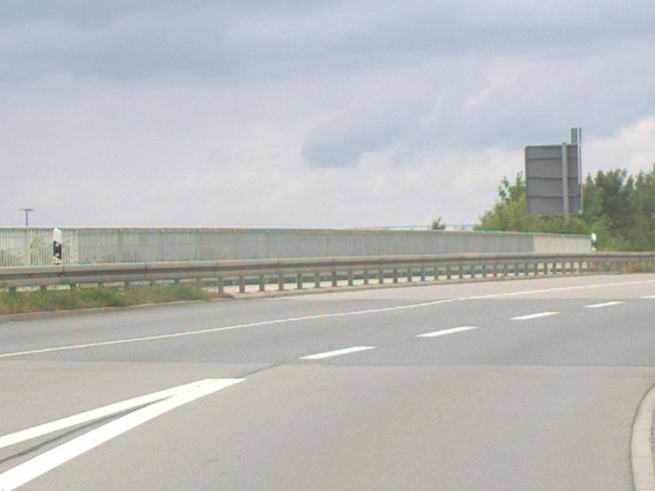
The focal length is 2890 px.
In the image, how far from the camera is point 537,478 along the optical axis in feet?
59.8

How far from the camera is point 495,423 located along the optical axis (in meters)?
22.4

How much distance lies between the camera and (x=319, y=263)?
59.2 meters

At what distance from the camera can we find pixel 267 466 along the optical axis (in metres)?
19.0

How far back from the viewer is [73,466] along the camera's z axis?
62.4ft

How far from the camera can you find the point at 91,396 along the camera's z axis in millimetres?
25539

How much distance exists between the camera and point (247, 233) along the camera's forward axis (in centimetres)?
6429

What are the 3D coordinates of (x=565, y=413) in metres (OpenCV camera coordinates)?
(1.95, 1.36, 23.67)

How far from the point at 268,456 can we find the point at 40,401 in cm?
601

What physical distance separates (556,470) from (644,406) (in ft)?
18.1

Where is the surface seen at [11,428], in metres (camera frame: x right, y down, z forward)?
(-2.44, 1.40, 22.21)

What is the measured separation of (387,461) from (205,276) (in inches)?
1303

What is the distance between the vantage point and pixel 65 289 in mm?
46575

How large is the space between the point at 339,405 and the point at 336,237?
46742mm

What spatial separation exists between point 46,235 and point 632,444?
108 ft

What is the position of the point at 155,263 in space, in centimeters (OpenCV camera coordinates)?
(-348, 37, 5839)

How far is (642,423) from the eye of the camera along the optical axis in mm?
22447
